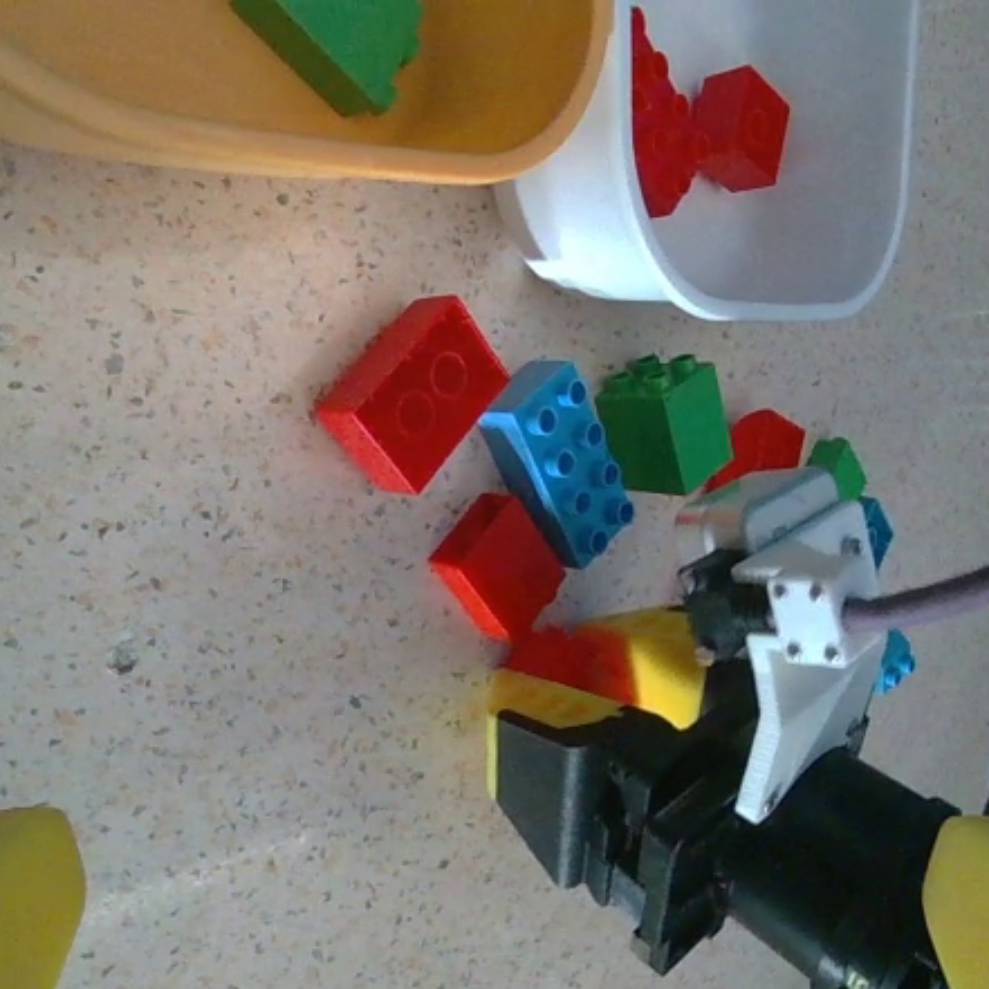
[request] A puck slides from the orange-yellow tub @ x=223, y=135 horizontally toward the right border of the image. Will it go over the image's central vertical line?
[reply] Yes
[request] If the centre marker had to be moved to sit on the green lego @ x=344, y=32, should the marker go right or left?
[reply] Left
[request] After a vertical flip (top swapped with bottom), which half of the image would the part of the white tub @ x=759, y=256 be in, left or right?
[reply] Right
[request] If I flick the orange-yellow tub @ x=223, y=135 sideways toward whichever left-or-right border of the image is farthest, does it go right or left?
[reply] Right
